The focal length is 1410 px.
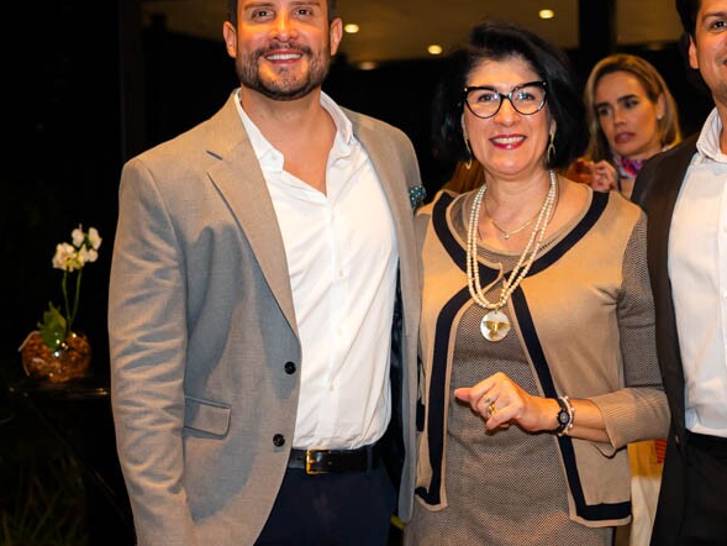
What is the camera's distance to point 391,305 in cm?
253

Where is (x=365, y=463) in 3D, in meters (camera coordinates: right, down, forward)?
(0.00, 0.34, 2.48)

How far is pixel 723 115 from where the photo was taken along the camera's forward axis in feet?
7.98

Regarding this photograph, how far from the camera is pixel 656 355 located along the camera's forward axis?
2466 mm

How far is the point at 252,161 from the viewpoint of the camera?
2445 millimetres

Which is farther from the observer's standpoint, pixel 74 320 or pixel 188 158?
pixel 74 320

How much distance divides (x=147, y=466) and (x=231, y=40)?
785 millimetres

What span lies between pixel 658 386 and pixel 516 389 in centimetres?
35

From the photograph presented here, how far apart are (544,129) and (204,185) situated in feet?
2.00

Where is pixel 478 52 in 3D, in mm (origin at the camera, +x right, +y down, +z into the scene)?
(204, -392, 2533)

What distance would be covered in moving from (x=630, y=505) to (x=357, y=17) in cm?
470

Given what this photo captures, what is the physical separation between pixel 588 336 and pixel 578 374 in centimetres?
7

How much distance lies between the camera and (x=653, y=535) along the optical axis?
2459 mm

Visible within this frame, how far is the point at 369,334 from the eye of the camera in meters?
2.47

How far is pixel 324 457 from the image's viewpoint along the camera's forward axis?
7.98ft

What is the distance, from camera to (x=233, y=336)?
240 cm

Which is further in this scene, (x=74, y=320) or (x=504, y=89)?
(x=74, y=320)

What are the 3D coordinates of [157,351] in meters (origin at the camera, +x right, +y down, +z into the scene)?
(-0.34, 0.13, 2.35)

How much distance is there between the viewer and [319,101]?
2.60 m

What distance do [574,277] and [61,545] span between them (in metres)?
3.89
